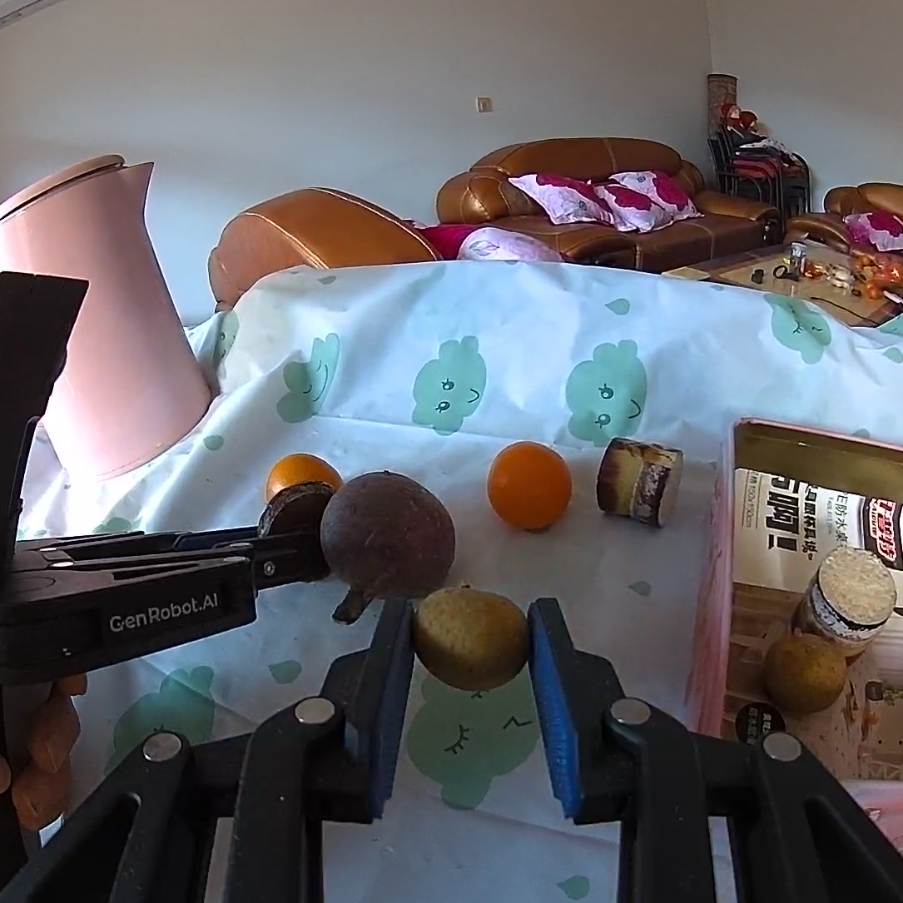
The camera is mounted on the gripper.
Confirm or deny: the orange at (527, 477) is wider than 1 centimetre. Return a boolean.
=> true
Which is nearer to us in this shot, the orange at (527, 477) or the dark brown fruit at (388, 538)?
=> the dark brown fruit
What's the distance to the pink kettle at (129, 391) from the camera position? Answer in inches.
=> 11.5 inches
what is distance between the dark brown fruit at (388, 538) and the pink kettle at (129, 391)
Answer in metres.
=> 0.249 metres
